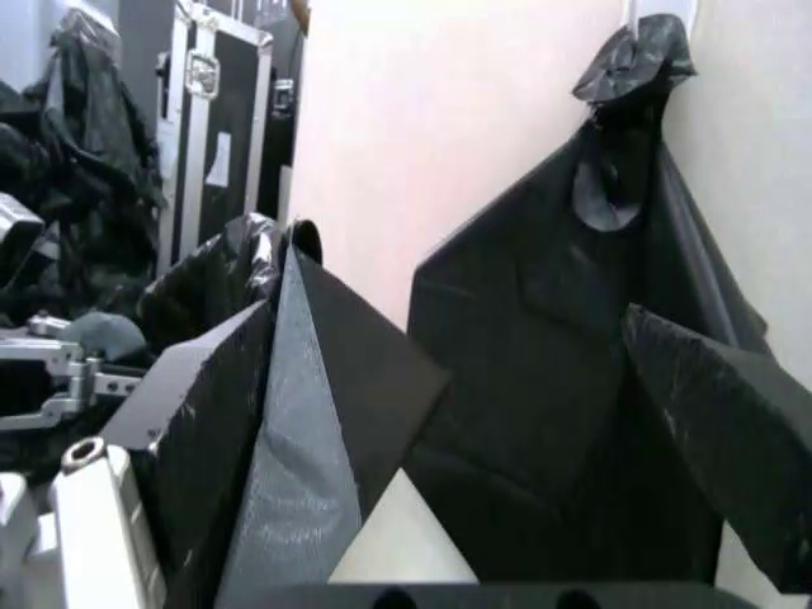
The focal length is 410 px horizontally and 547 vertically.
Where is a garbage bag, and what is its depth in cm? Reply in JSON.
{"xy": [546, 463], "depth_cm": 33.7}
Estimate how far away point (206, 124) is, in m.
1.044
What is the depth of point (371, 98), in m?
0.582
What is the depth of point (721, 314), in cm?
22.4
